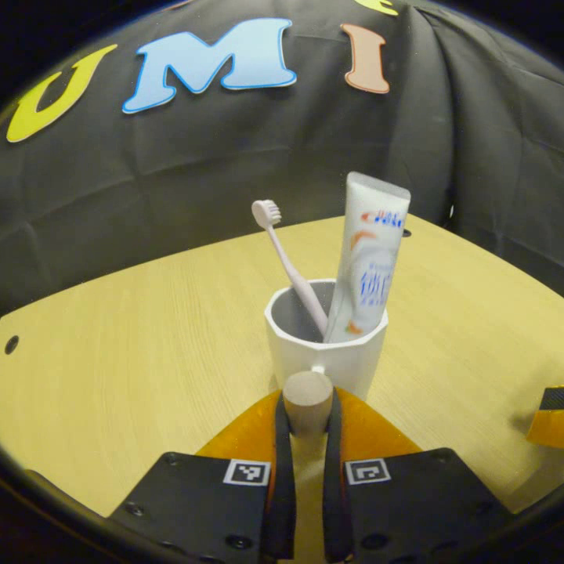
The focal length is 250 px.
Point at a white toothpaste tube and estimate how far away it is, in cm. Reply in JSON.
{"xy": [379, 198], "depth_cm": 11.5}
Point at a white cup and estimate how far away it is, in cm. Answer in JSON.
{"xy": [344, 361], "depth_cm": 13.2}
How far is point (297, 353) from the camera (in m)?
0.135
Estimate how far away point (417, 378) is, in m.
0.239
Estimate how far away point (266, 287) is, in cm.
38.3
